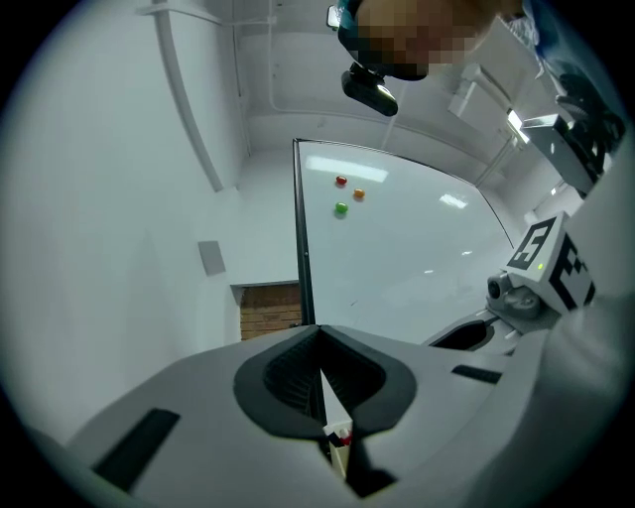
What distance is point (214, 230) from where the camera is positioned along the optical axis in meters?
0.871

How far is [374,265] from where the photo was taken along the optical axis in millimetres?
273

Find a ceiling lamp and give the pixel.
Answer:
[517,124]

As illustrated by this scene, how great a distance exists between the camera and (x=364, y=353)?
62 mm

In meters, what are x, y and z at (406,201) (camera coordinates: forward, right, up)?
(0.380, 0.254, 0.149)

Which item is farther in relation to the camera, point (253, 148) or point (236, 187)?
point (253, 148)

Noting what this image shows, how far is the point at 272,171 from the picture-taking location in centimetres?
143.1

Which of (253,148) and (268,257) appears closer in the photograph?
(268,257)

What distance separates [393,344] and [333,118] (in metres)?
2.058

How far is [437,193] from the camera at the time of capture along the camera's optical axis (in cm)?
44.5

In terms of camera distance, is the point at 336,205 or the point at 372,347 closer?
the point at 372,347

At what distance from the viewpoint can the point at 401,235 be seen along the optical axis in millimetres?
318

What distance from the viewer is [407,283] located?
26.6 centimetres

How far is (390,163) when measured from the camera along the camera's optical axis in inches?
18.74

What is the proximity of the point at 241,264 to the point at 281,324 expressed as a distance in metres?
0.509

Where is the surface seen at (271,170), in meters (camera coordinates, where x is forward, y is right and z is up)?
(1.437, -0.492, 0.892)

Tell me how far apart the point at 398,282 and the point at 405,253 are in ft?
0.239

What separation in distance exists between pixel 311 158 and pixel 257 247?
2.672 ft
